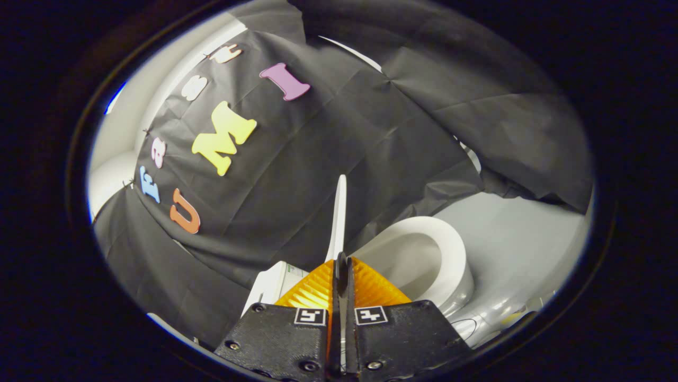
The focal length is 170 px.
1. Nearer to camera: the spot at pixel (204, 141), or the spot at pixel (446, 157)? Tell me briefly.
Closer: the spot at pixel (204, 141)
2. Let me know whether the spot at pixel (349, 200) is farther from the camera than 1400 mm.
No.
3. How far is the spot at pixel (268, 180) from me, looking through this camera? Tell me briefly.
About 914 mm.
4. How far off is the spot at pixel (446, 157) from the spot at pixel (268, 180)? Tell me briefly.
Estimated: 1114 mm.
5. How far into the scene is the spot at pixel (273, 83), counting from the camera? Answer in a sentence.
It's roughly 697 mm from the lens.
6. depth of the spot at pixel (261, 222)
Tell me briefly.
About 998 mm.
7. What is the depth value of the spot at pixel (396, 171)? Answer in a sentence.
The depth is 1040 mm.
